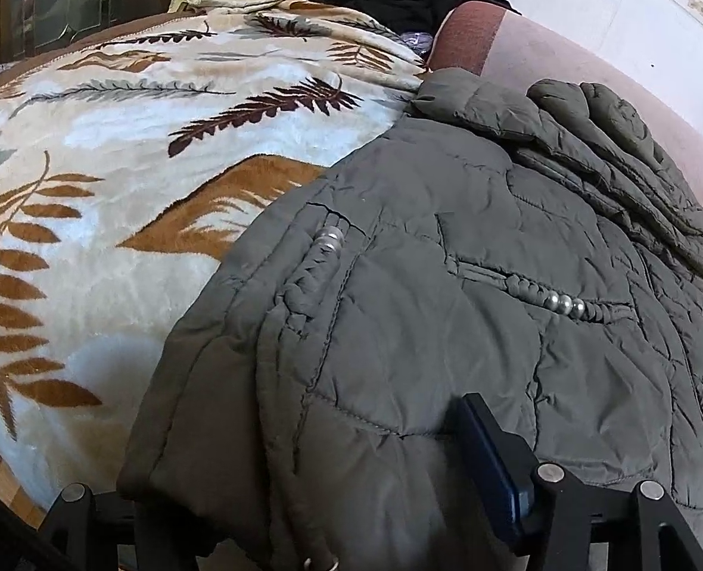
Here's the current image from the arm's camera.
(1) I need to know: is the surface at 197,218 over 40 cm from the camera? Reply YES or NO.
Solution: NO
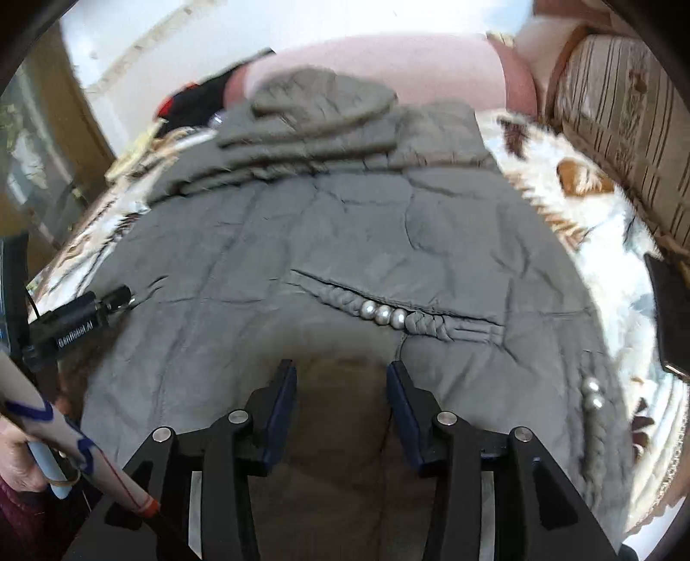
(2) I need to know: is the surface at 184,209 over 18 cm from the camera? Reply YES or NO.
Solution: YES
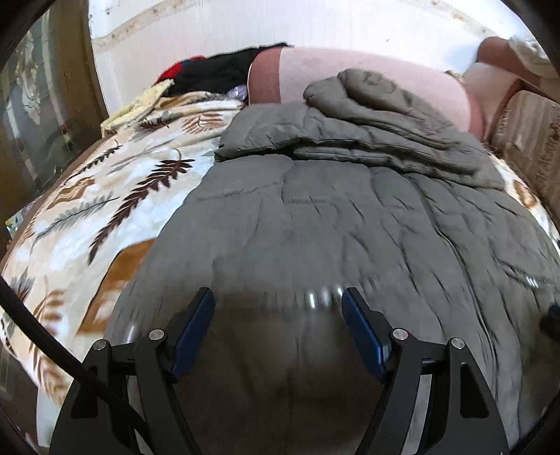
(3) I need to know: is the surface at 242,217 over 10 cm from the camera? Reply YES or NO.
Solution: YES
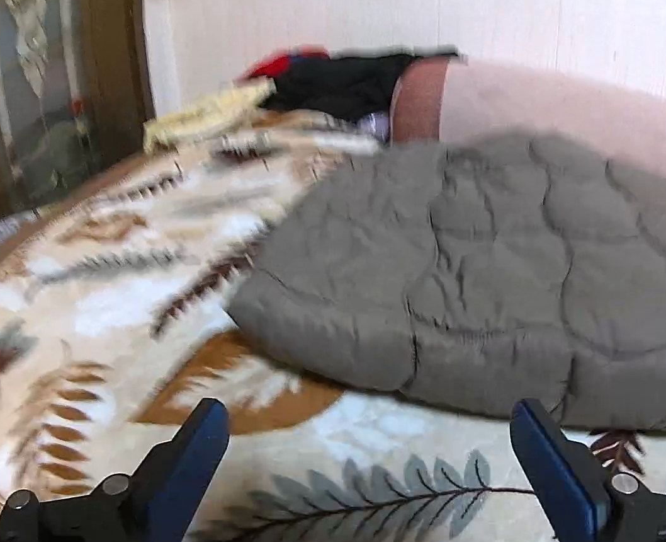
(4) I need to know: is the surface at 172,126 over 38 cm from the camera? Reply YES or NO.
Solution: YES
